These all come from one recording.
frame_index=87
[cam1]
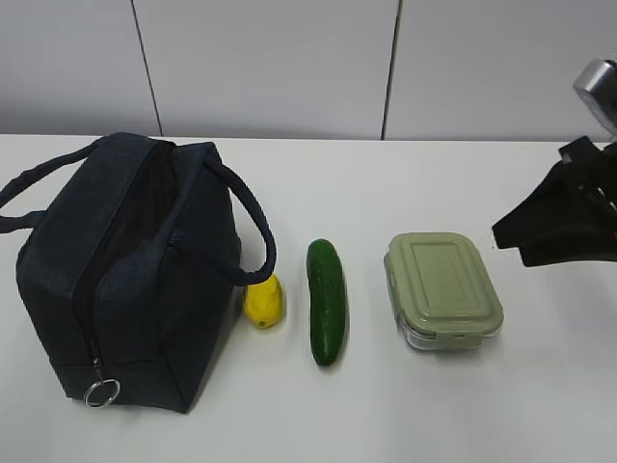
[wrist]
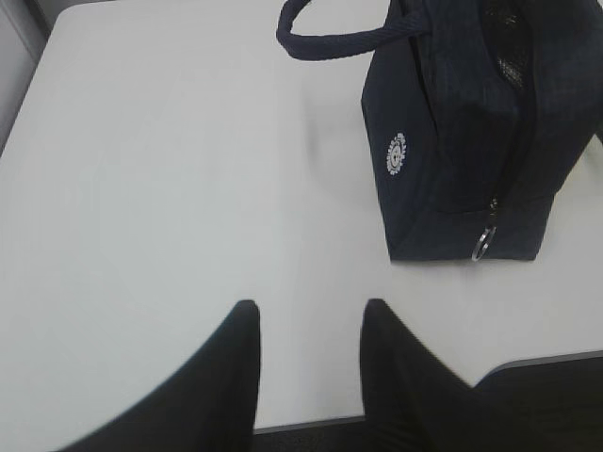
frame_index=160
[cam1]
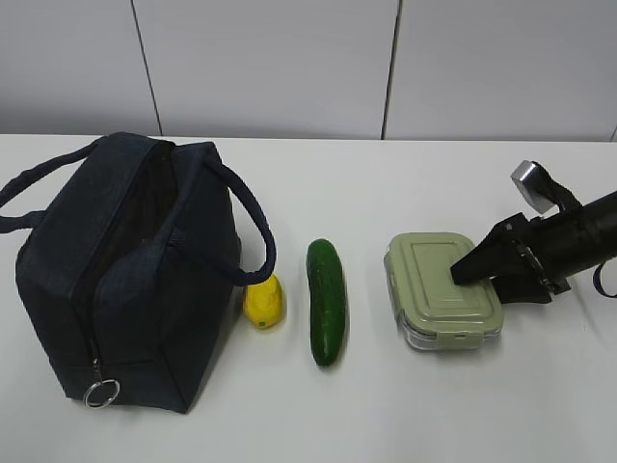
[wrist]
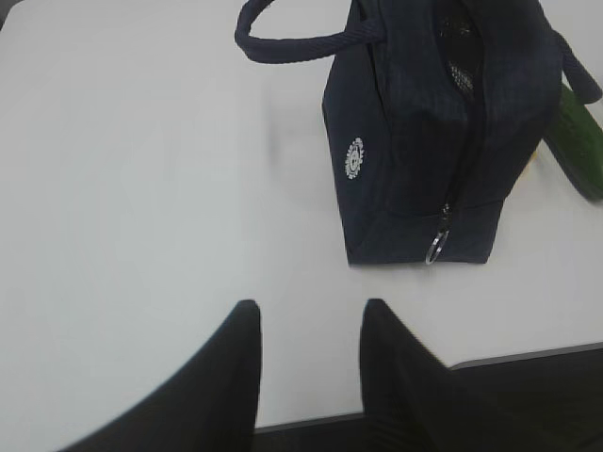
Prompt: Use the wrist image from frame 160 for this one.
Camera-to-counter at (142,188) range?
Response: Depth: 46.5 centimetres.

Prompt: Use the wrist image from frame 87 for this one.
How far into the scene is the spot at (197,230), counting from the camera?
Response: I'd estimate 44.2 centimetres.

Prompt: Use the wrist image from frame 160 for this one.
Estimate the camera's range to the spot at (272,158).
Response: Around 48.6 centimetres.

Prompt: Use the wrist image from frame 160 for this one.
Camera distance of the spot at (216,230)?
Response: Roughly 43.3 centimetres from the viewpoint.

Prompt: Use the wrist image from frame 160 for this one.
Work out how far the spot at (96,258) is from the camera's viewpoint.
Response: That's 41.7 centimetres.

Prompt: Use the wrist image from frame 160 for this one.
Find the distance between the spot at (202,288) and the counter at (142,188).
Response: Around 13.4 centimetres.

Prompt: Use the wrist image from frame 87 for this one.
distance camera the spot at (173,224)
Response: The spot at (173,224) sits about 44.8 centimetres away.

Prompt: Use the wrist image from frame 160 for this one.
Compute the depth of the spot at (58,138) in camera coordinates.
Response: I'd estimate 50.9 centimetres.

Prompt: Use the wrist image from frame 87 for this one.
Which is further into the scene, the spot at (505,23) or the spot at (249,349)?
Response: I think the spot at (505,23).

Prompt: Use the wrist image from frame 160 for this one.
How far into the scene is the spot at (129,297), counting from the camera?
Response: 39.4 centimetres, roughly.

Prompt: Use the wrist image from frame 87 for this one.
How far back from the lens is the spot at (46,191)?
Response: 48.8 centimetres, roughly.

